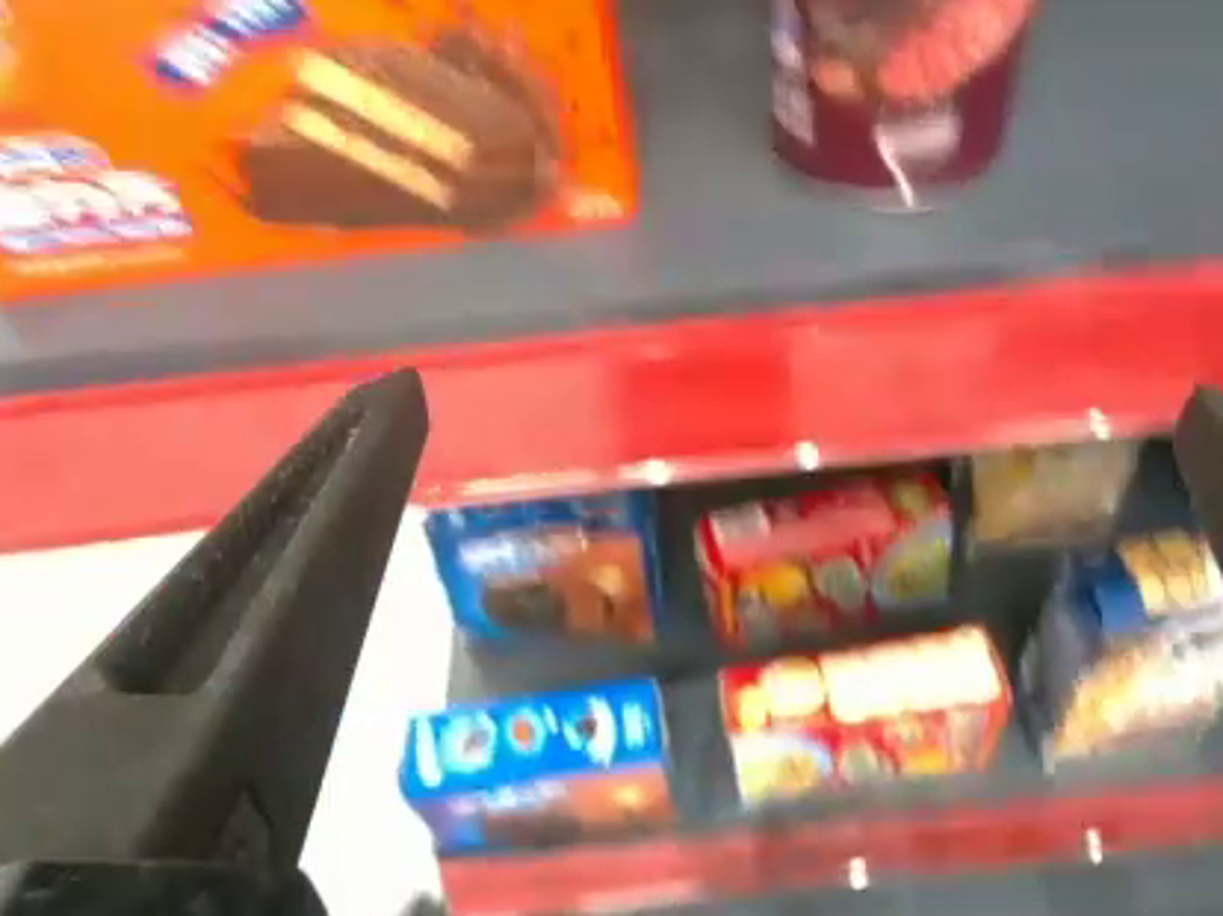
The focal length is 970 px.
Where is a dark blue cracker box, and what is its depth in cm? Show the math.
Location: (536, 769)
Opposite edges: (404, 792), (667, 750)
Size in pixels = sqrt((667 - 404)^2 + (792 - 750)^2) = 266 px
Real size ≈ 13.3 cm
Depth = focal length * real size / size in pixels = 970 * 13.3 / 266 = 48.5 cm
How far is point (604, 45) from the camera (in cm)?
21.7
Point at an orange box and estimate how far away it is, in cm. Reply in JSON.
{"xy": [155, 101], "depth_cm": 21.4}
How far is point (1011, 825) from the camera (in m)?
0.530
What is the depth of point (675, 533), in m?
0.614
